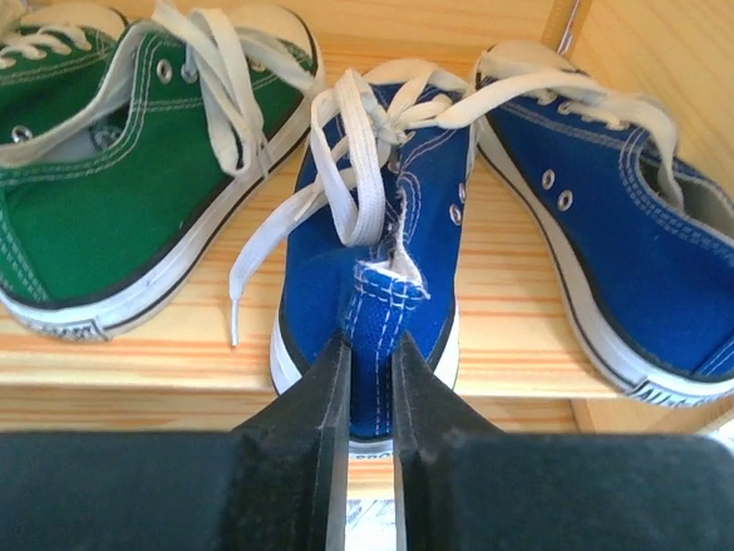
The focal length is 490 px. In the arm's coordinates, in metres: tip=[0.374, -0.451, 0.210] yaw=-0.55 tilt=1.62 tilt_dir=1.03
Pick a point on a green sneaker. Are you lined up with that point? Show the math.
Green sneaker: pixel (95, 235)
Going straight down, the gripper lands at: (371, 341)
Error right in the picture: about -0.096 m
Error up in the picture: about 0.036 m
Picture right, in the arm's axes = (cos(yaw), sin(yaw)) = (cos(-0.55), sin(-0.55)) = (0.853, -0.523)
Picture up, in the arm's axes = (-sin(yaw), cos(yaw)) = (0.523, 0.853)
Move = error right * picture right + error up * picture up = -0.096 * (0.853, -0.523) + 0.036 * (0.523, 0.853) = (-0.063, 0.081) m
New position = tip + move = (0.374, -0.451) + (-0.063, 0.081) = (0.311, -0.370) m
Distance to move = sqrt((-0.063)^2 + 0.081^2) = 0.103 m
Lined up (within 0.02 m)? 0.103 >= 0.02, so no
